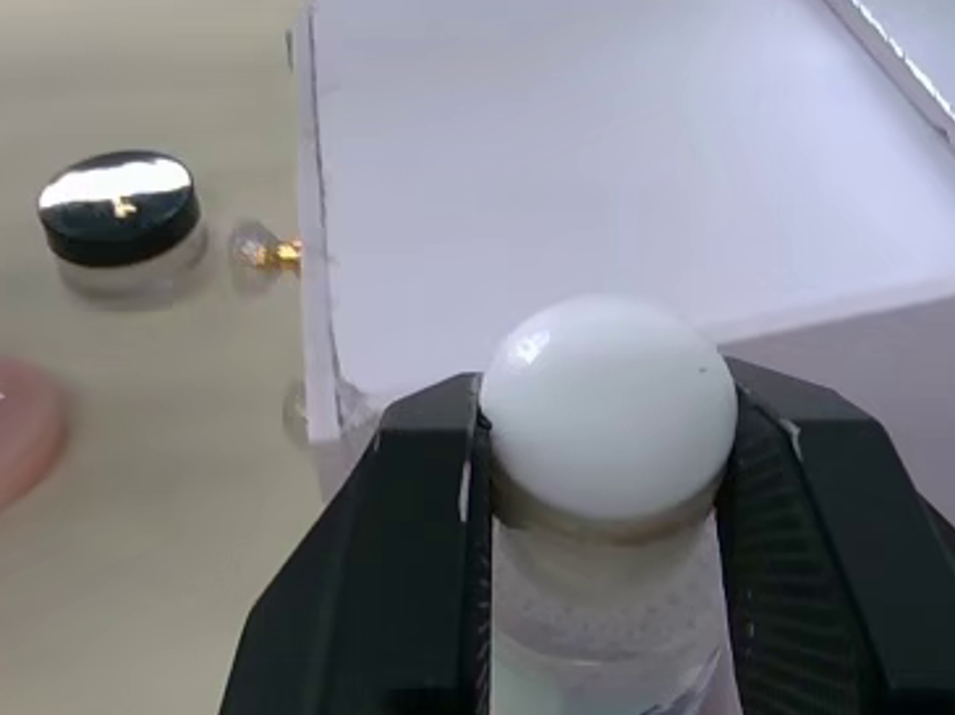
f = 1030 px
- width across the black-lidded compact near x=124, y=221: 2.0 in.
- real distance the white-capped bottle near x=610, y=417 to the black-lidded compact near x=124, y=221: 11.8 in.
